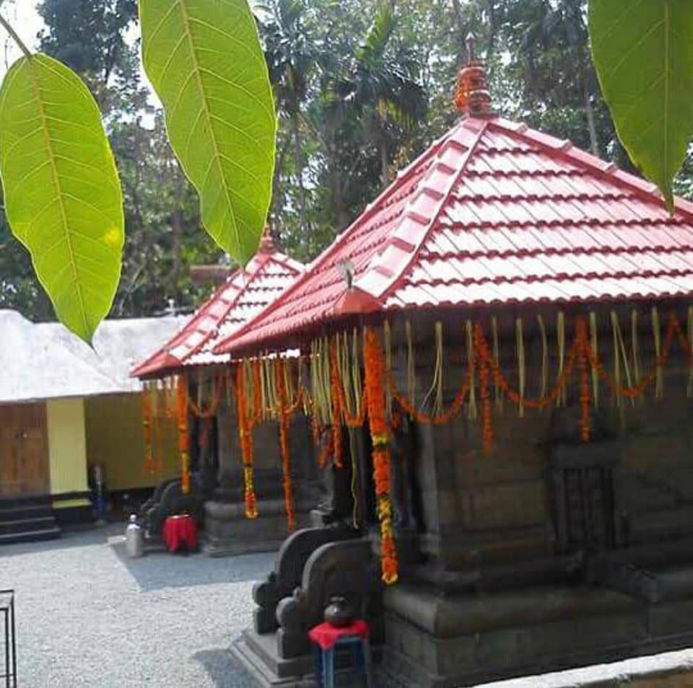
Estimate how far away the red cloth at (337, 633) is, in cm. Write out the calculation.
Endpoints: (310, 640), (367, 625)
True size ≈ 31.4 cm
Apparent size = √((367 - 310)² + (640 - 625)²) = 59 px
Focal length ≈ 930 px
Depth = focal length · true size / apparent size = 930 · 31.4 / 59 = 494.9 cm
